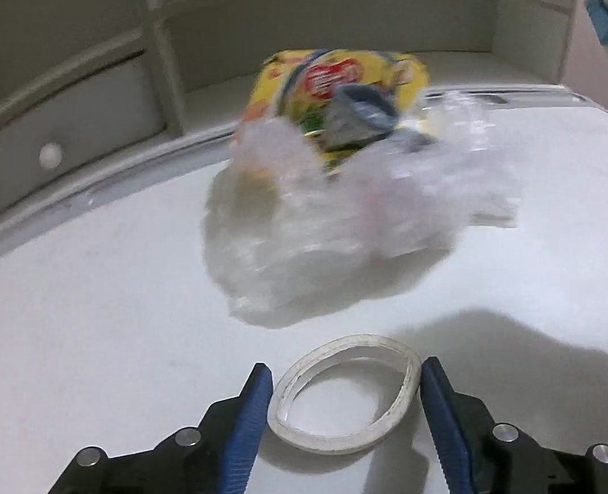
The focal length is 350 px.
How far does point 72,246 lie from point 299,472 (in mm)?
219

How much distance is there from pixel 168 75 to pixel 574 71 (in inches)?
31.94

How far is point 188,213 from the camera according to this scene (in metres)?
0.221

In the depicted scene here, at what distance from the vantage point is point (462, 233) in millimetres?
182

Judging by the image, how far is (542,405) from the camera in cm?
11.0

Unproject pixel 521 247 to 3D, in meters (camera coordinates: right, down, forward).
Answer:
(0.121, -0.002, 0.170)

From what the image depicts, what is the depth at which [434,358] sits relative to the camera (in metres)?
0.109

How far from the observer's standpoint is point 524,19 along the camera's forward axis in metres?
0.358

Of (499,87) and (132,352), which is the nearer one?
(132,352)

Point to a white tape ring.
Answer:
(345, 394)

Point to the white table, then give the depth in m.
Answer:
(57, 345), 0.161 m

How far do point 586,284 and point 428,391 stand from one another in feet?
0.424

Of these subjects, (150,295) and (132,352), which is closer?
(132,352)

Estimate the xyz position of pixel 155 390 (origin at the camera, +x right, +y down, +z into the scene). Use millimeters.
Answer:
(-69, 62, 139)

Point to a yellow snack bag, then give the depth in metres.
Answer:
[335, 78], 0.212 metres

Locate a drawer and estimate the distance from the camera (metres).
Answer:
(74, 129), 0.268 metres

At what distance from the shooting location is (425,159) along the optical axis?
128 millimetres

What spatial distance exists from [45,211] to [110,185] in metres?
0.078

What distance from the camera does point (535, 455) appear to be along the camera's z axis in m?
0.054

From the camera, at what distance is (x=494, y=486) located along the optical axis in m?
0.053

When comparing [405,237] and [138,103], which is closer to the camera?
[405,237]
